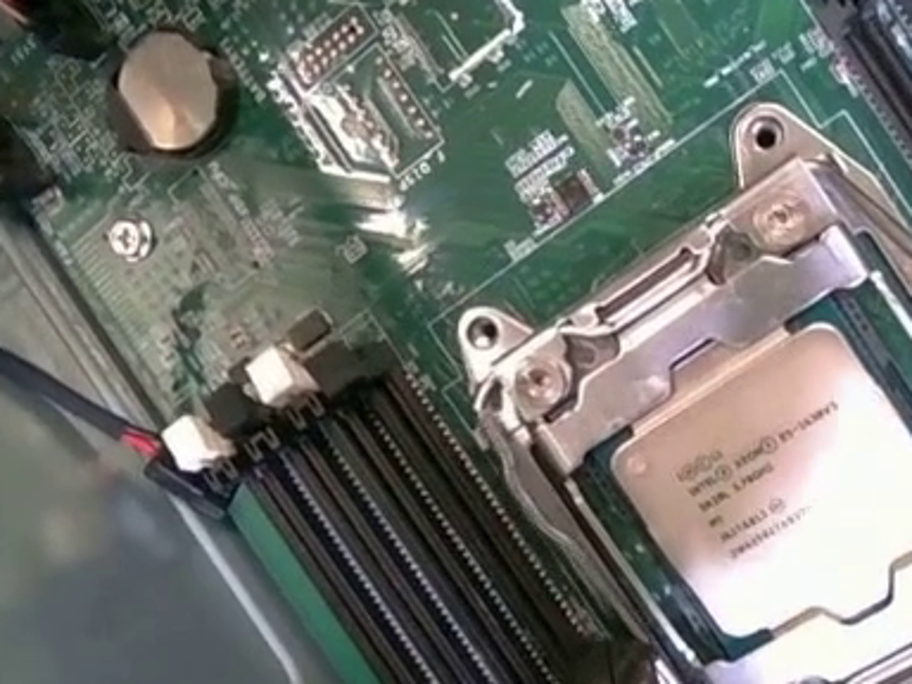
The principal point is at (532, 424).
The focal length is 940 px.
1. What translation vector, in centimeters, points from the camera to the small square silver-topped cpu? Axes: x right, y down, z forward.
(4.0, 0.9, 15.0)
